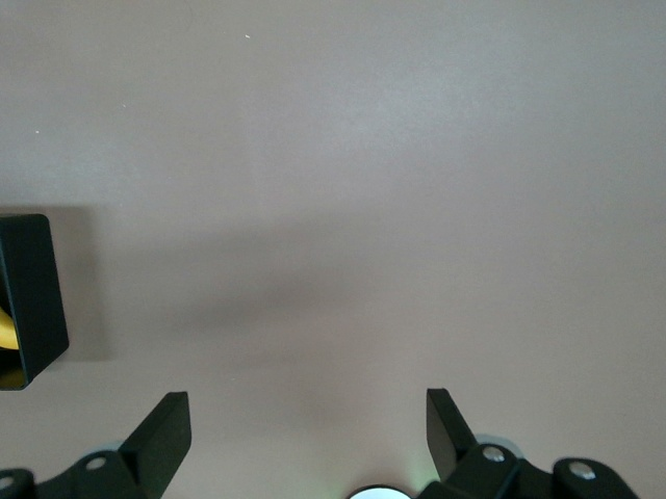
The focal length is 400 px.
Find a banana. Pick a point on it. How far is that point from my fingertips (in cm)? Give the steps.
Where the fingertips would meet: at (309, 397), depth ≈ 16.4 cm
Banana: at (7, 332), depth ≈ 57.9 cm
Ahead = object depth - fingertip depth = 57.9 - 16.4 = 41.5 cm
Right of the fingertips ≈ -46.5 cm
Down from the fingertips ≈ 5.8 cm
Distance = √(ahead² + right² + down²) = √(41.5² + (-46.5)² + 5.8²) = 62.6 cm
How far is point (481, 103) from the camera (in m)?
0.549
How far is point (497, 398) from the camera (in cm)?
65.2
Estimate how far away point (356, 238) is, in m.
0.599
